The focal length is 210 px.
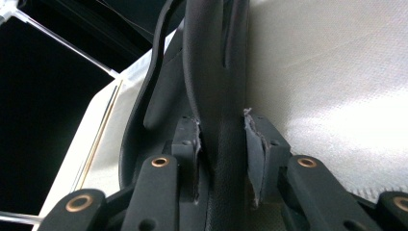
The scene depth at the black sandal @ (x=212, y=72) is 4.1 inches.
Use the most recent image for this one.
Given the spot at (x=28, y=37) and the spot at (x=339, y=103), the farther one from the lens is the spot at (x=28, y=37).
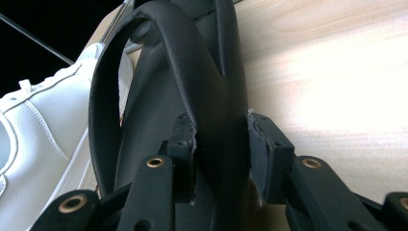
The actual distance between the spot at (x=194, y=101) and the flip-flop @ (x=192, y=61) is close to 0.7 inches.
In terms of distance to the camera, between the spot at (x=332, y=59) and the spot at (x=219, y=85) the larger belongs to the spot at (x=332, y=59).
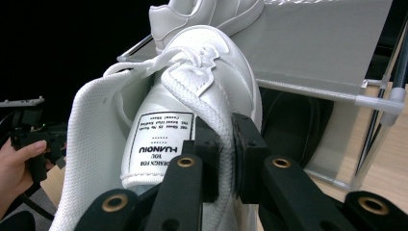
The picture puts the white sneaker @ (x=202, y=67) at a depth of 4.8 inches.
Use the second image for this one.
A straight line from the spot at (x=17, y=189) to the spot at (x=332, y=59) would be 10.4 inches long.
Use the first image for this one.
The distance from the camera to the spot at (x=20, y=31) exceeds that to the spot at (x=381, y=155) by 37.9 inches.
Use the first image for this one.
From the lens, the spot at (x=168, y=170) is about 2.6 inches away.
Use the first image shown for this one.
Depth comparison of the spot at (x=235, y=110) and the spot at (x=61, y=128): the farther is the spot at (x=61, y=128).
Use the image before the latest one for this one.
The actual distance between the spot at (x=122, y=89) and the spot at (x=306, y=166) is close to 10.2 inches.
